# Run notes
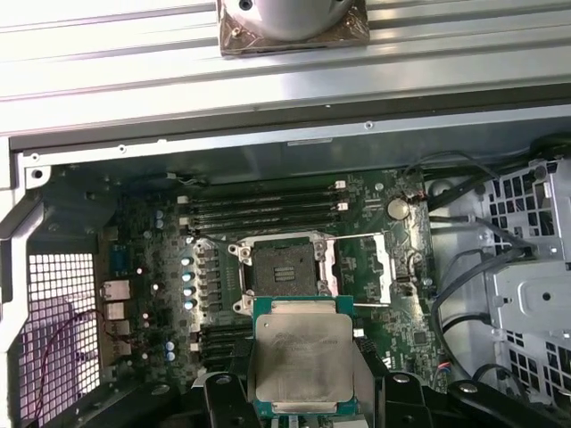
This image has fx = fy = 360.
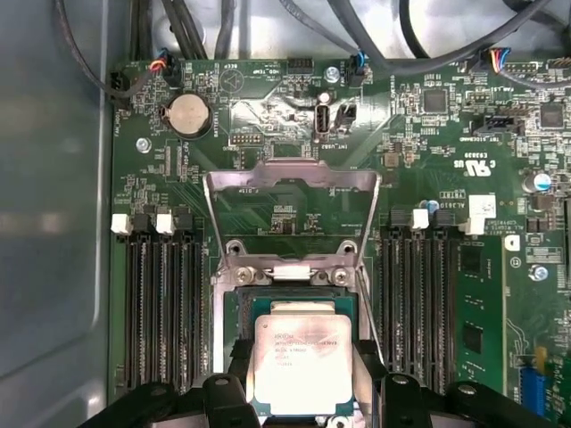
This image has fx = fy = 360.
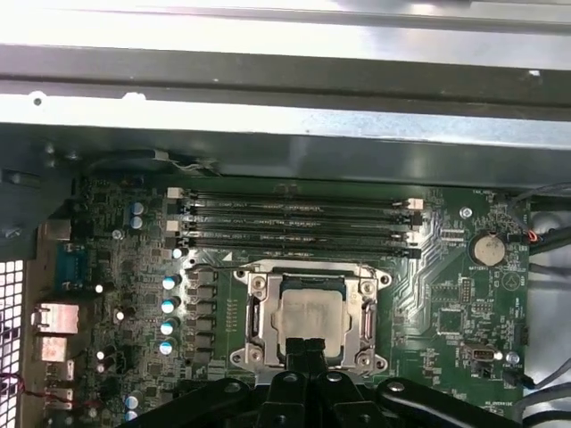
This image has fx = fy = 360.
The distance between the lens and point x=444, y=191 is 0.232 m.
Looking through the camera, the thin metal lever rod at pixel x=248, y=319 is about 0.224 m away.
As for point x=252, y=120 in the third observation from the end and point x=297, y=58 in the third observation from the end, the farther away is point x=297, y=58 in the third observation from the end.
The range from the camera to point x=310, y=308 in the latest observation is 0.223 m.
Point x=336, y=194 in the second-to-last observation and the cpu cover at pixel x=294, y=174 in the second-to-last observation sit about 0.023 m from each other.
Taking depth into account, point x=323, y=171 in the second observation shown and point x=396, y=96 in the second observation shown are 0.053 m apart.
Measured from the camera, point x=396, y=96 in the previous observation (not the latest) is 0.177 m away.
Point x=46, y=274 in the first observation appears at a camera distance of 0.246 m.
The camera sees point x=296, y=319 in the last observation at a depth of 0.223 m.
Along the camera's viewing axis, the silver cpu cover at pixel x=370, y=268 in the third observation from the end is 0.336 m out.
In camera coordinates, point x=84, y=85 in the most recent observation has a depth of 0.083 m.
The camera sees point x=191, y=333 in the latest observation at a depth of 0.230 m.
